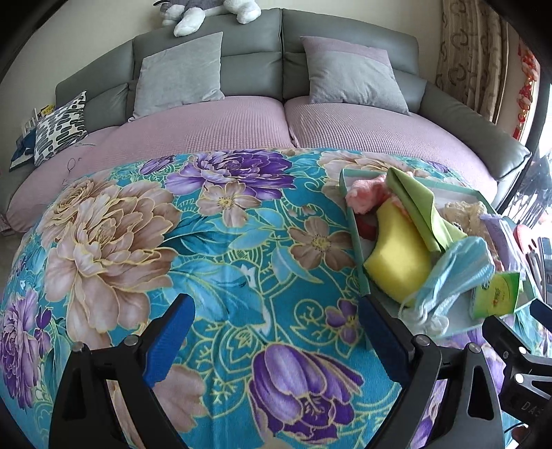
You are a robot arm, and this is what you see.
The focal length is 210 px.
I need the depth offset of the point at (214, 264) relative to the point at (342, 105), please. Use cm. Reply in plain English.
Looks like -37.9 centimeters.
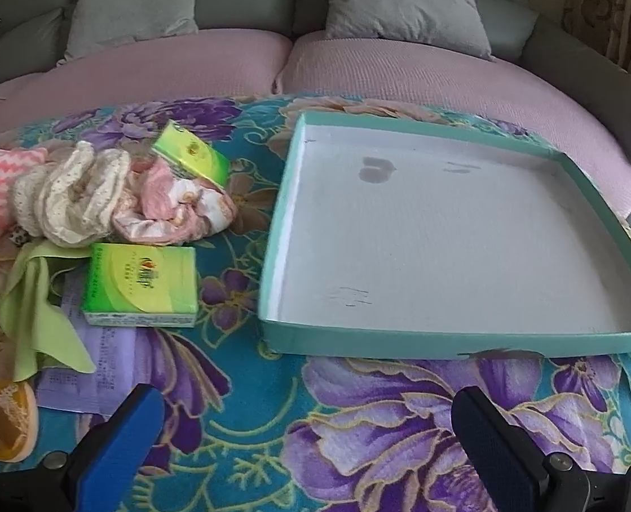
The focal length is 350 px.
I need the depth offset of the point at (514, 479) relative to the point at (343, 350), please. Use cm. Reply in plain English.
Looks like -10.5 centimeters.
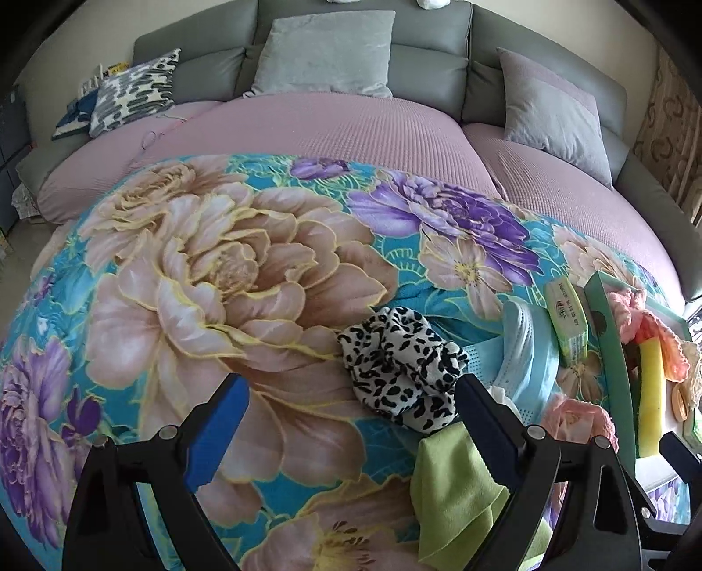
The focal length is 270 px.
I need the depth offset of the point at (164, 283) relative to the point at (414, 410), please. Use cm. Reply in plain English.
Looks like 5.5 centimeters.
